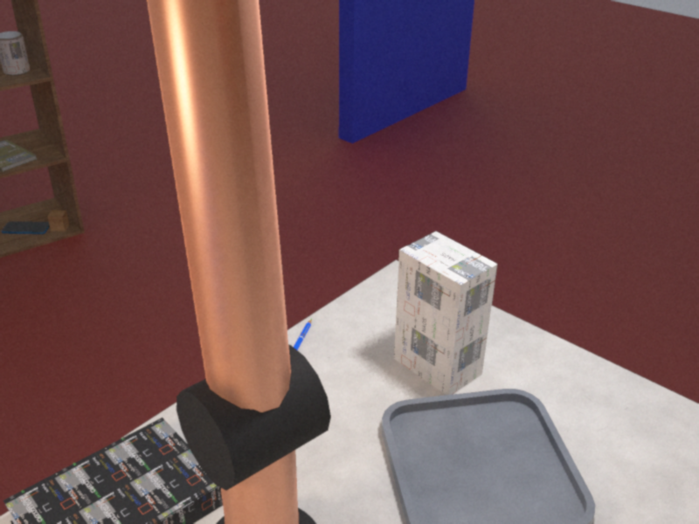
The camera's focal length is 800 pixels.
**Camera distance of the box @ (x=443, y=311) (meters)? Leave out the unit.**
0.88

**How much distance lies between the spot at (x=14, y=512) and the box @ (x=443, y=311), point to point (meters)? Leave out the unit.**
0.47

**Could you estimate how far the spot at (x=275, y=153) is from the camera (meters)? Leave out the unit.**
3.15

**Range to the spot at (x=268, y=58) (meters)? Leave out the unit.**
4.05

